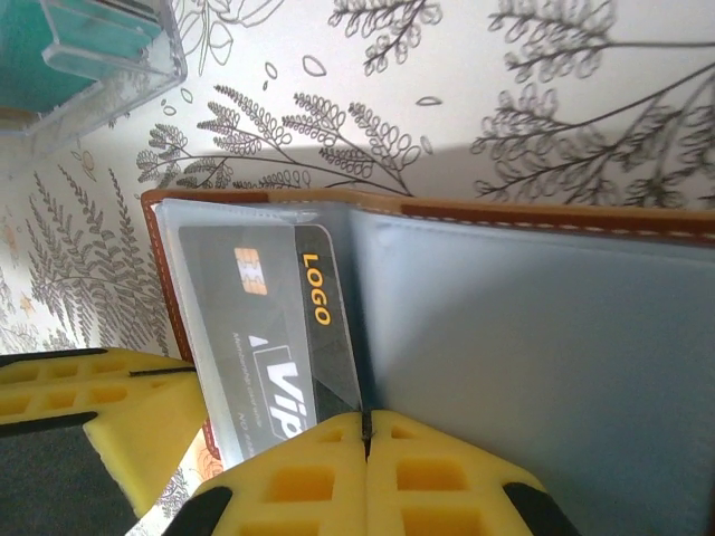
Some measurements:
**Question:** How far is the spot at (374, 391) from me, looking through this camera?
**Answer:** 9.4 centimeters

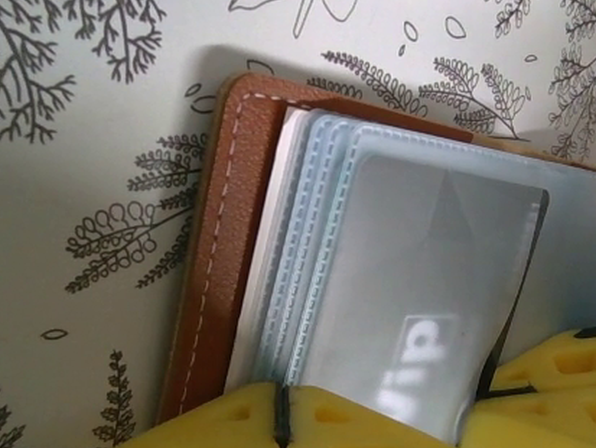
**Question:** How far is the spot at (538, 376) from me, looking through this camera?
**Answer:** 13.2 centimeters

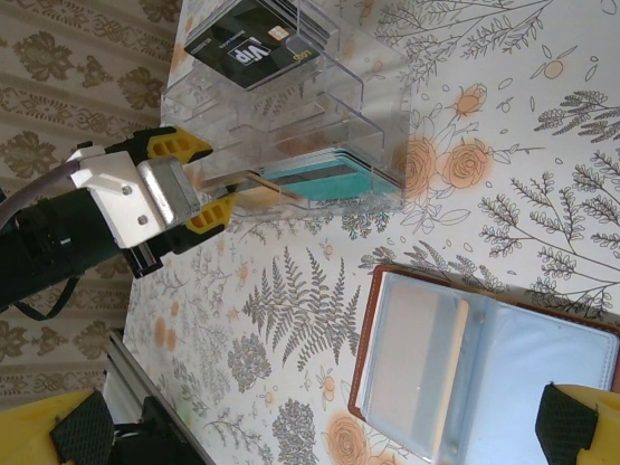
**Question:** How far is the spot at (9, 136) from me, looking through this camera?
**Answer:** 62.1 centimeters

